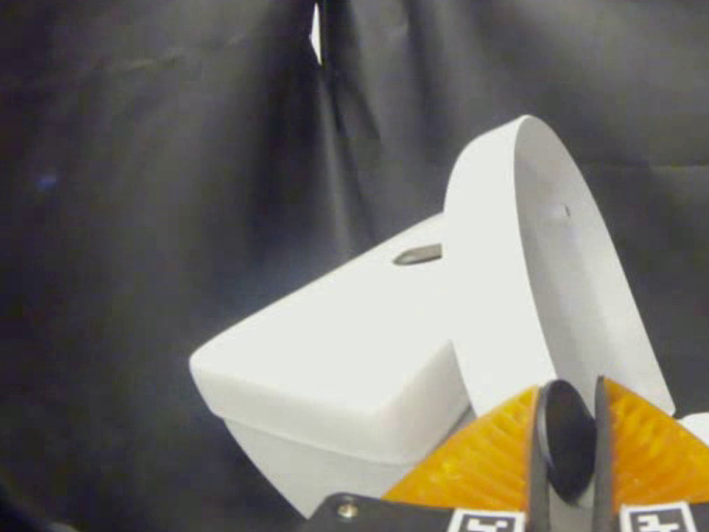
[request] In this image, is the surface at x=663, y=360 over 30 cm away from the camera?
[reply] yes
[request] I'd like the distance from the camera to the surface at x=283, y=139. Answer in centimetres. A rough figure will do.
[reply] 70 cm
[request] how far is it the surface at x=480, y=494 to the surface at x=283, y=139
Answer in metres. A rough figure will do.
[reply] 0.68 m
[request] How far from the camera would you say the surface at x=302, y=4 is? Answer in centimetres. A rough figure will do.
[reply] 65 cm
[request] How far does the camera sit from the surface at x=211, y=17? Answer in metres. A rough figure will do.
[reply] 0.59 m
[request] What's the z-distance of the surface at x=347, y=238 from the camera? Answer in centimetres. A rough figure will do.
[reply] 77 cm
